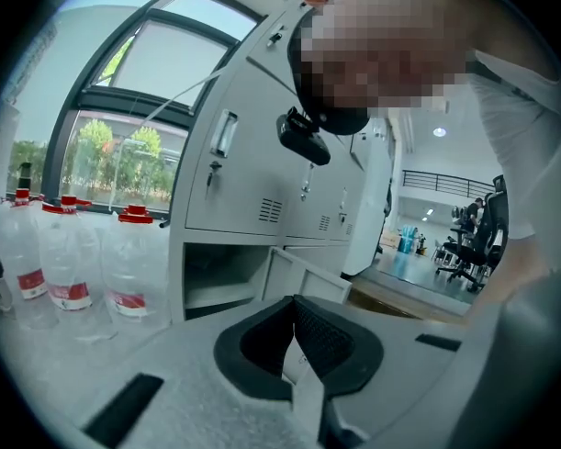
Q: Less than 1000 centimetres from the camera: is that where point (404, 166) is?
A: yes
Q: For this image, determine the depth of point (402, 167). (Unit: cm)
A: approximately 465.4 centimetres
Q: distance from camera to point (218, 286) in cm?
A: approximately 46.7 centimetres
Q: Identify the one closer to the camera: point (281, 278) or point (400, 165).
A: point (281, 278)
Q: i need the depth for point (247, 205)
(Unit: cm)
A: approximately 34.2 centimetres
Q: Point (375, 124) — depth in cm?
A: approximately 80.8 centimetres
